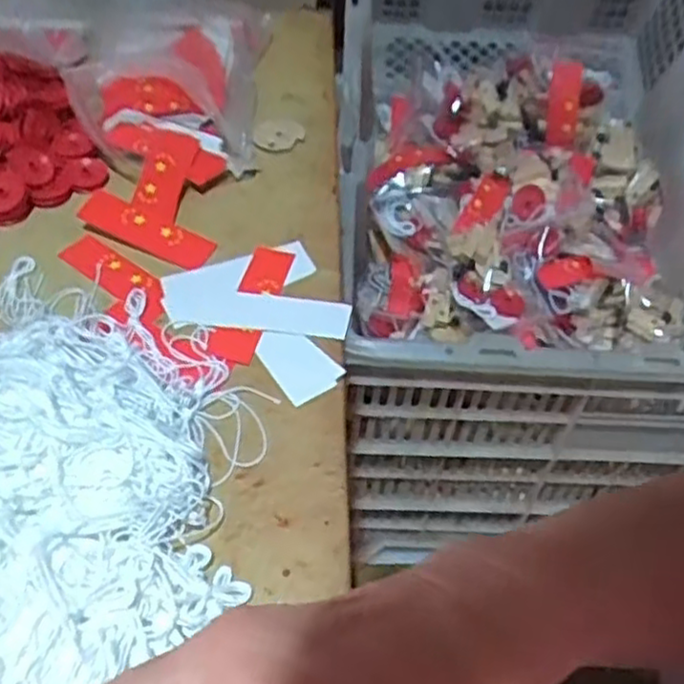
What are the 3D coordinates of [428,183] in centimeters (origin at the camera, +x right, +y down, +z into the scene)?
(7.9, -14.5, 66.1)

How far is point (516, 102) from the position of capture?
628mm

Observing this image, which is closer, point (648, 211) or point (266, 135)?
point (266, 135)

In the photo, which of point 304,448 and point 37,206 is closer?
point 304,448

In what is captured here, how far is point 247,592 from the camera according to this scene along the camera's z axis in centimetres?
31.9

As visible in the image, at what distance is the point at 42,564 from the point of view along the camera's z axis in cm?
29.2

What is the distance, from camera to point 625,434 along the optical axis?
60.8 cm

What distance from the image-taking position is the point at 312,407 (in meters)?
0.38

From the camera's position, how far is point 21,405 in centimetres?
33.0

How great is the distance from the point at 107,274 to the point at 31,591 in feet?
0.71

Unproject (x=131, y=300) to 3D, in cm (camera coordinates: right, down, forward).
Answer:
(-12.4, -2.4, 42.3)

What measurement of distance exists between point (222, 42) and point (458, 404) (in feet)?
1.10

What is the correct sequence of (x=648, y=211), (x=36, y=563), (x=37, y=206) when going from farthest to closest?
(x=648, y=211) → (x=37, y=206) → (x=36, y=563)

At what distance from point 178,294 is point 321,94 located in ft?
0.72

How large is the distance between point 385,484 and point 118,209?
36.6 centimetres

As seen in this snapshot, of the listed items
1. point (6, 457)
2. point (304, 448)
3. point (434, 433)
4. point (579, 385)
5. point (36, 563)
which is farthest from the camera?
point (434, 433)

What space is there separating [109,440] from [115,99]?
1.038ft

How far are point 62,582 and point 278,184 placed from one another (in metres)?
0.30

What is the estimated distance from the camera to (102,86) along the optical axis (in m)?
0.54

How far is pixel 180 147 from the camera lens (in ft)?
1.63

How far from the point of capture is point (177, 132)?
1.620 ft

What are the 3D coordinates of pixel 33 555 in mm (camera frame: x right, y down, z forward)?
(-126, 87, 295)

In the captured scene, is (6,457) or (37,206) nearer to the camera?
(6,457)
